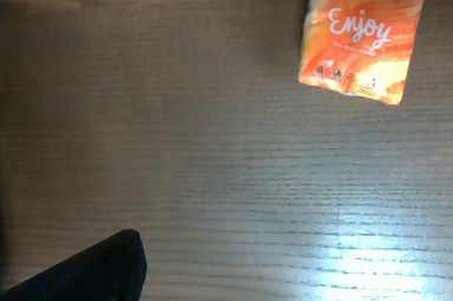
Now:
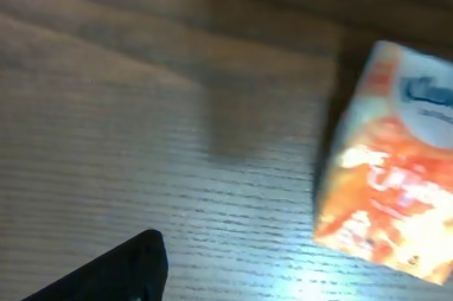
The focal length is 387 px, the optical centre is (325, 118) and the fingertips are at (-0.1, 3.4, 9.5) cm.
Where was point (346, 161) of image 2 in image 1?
[314, 19]
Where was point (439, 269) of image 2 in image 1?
[393, 89]
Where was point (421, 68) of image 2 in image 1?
out of view
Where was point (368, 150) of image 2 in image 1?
[327, 8]
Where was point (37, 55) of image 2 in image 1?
out of view
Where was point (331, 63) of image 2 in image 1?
out of view
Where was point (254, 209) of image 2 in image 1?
[263, 82]
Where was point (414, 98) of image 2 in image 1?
out of view
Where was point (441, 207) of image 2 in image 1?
[383, 37]
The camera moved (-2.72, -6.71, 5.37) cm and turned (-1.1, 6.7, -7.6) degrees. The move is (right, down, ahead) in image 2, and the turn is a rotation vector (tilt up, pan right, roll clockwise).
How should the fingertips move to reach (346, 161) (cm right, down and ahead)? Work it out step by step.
In image 1: (314, 19)
Lens distortion: small
Without the rotation = (314, 19) rotated by (1.1, -6.7, 7.6) degrees = (282, 7)
Parallax in y = 7 - 161 = -154 px
Pixels from centre = 7 - 118 = -111 px
Depth = (focal length * move down - pixels from centre * move ahead) / parallax = (387 * (-6.71) - (-111) * 5.37) / (-154) = (-2596.77 - (-596.07)) / (-154) = -2000.7 / (-154) = 13.0 cm
Right of the camera = (x - centre x) * depth / focal length = (346 - 325) * 13.0 / 387 = 0.7 cm
Down from the camera = (y - centre y) * depth / focal length = (161 - 118) * 13.0 / 387 = 1.4 cm
From the fingertips = (right, down, depth) - fingertips = (0.7, 1.4, 13.0) - (-0.1, 3.4, 9.5) = (0.8, -2.0, 3.5) cm
Would the fingertips close on that exact spot? no
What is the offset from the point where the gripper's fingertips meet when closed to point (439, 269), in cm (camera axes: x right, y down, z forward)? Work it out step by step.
In image 1: (393, 89)
Lens distortion: small
Without the rotation = (393, 89) rotated by (1.1, -6.7, 7.6) degrees = (351, 88)
Parallax in y = 88 - 269 = -181 px
Pixels from centre = 88 - 118 = -30 px
Depth = (focal length * move down - pixels from centre * move ahead) / parallax = (387 * (-6.71) - (-30) * 5.37) / (-181) = (-2596.77 - (-161.1)) / (-181) = -2435.67 / (-181) = 13.5 cm
Right of the camera = (x - centre x) * depth / focal length = (439 - 325) * 13.5 / 387 = 4.0 cm
Down from the camera = (y - centre y) * depth / focal length = (269 - 118) * 13.5 / 387 = 5.3 cm
From the fingertips = (right, down, depth) - fingertips = (4.0, 5.3, 13.5) - (-0.1, 3.4, 9.5) = (4.1, 1.9, 4.0) cm
Would the fingertips close on that exact spot? no
